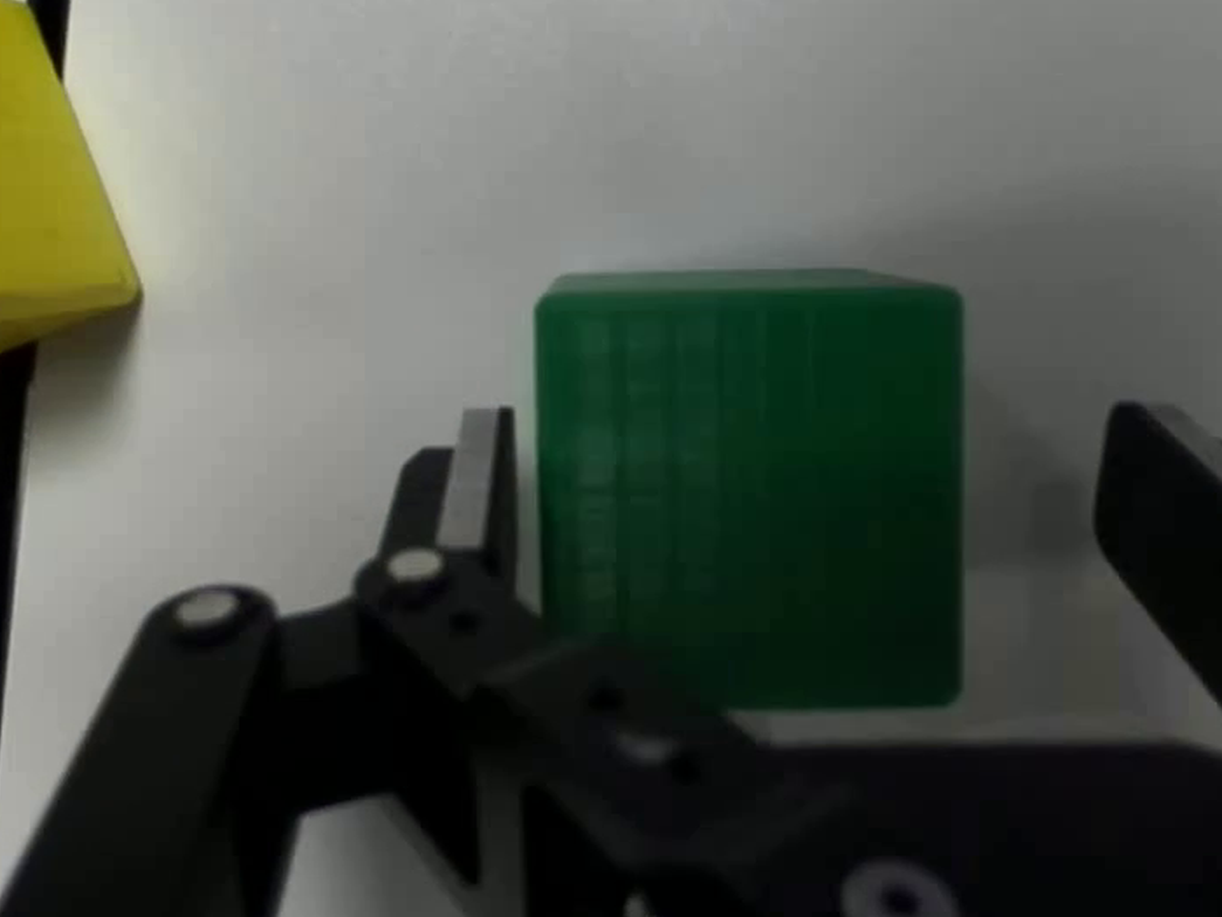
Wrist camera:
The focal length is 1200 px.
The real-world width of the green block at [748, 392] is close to 4.8 cm.
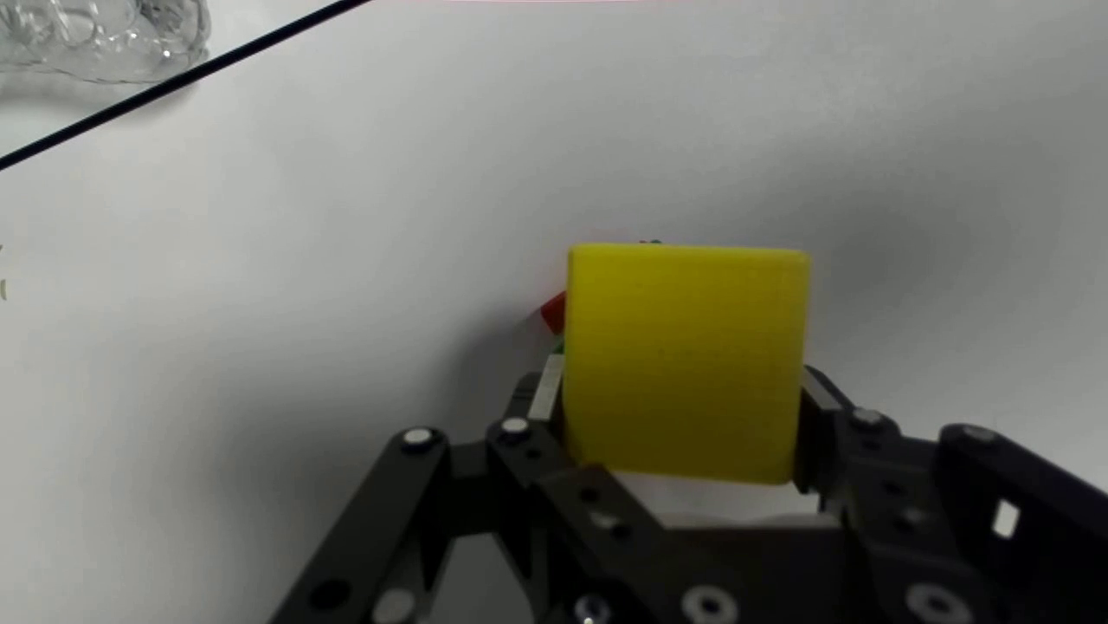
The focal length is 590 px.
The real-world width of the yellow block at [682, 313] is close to 5.3 cm.
